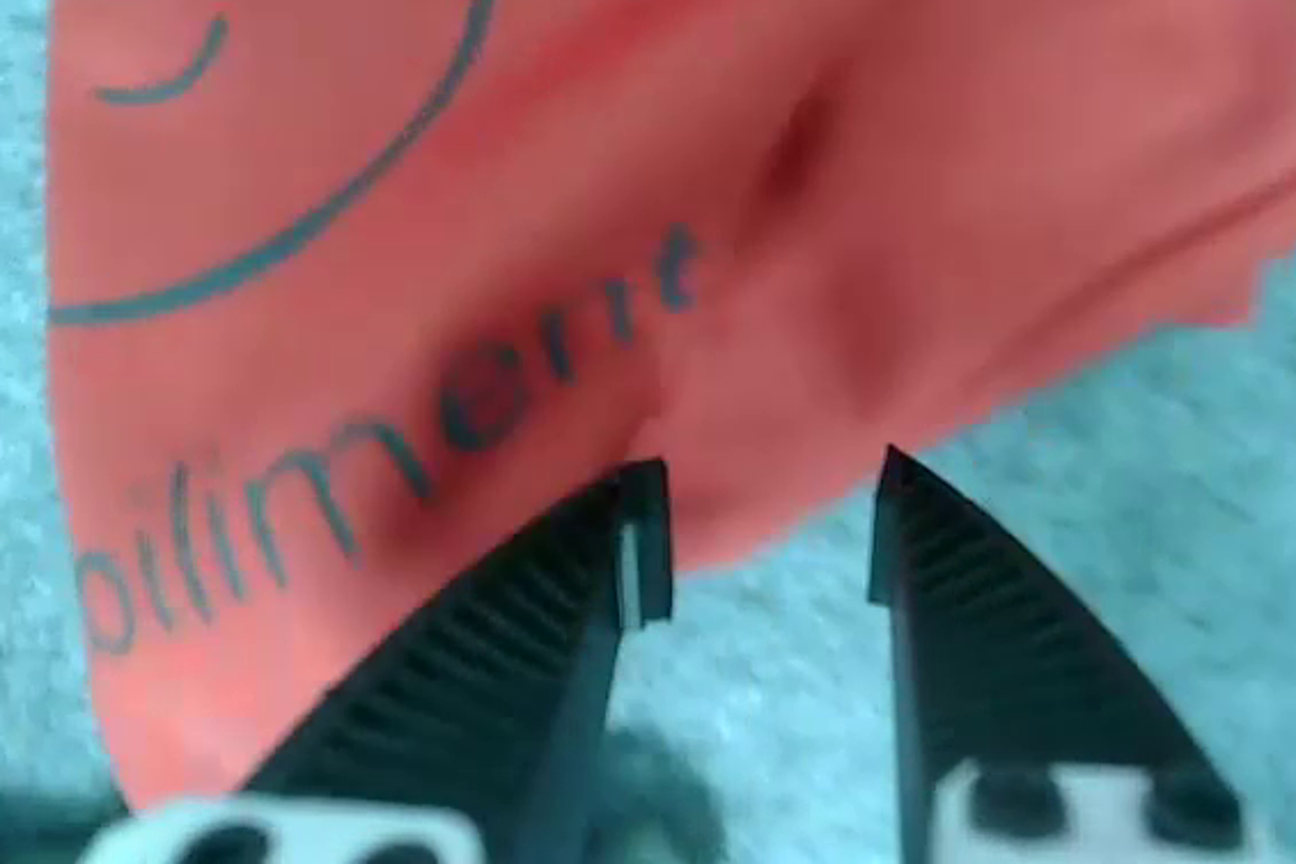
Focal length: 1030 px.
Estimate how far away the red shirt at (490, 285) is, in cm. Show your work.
Real size: about 16.8 cm
Opposite edges: (49, 285), (1253, 285)
Apparent size = 1253 - 49 = 1204 px
Distance from the camera = focal length * real size / apparent size = 1030 * 16.8 / 1204 = 14.4 cm
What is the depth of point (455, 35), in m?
0.131
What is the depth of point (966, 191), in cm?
14.1
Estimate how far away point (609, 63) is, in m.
0.131
